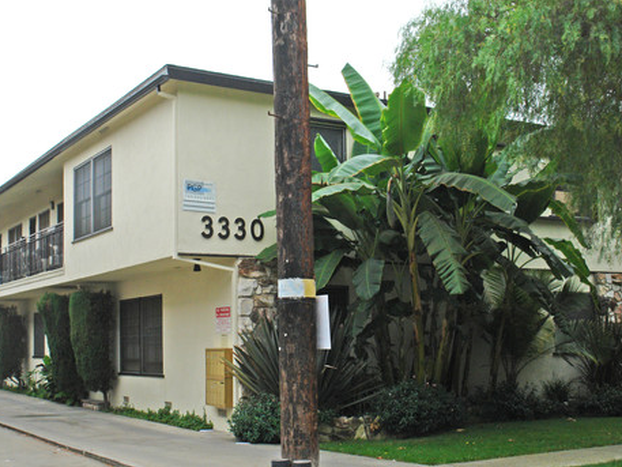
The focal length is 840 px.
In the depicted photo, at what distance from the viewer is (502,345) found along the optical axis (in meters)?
15.6

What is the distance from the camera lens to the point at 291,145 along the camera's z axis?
262 inches

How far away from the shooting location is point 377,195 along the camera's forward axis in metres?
13.5

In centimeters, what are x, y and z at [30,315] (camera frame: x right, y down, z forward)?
(-866, 252, 2590)

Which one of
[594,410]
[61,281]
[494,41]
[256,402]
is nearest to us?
[494,41]

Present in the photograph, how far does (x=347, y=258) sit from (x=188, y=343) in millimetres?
3659

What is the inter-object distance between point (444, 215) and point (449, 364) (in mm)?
2960

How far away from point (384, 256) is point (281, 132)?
738cm

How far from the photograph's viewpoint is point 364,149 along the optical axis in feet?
47.9

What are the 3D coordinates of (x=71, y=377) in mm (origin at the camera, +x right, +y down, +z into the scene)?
(-5648, 3401, 19802)

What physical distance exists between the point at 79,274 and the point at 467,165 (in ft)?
29.0

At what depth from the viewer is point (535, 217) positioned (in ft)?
46.8

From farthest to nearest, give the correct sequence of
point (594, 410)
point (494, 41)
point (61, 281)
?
1. point (61, 281)
2. point (594, 410)
3. point (494, 41)

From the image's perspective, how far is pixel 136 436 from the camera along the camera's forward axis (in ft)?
45.0

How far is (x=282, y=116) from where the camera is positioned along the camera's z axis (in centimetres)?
672

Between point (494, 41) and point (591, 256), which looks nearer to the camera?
point (494, 41)

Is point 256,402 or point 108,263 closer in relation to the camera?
point 256,402

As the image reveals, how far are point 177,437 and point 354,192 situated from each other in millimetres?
4858

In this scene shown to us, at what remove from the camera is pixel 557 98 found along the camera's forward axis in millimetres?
10790

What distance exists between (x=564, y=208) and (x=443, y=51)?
12.6 ft

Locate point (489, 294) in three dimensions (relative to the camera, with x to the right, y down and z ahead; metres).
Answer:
(2.80, 0.96, 13.30)

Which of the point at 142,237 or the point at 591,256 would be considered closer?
the point at 142,237

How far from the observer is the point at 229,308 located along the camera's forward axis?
14270 millimetres
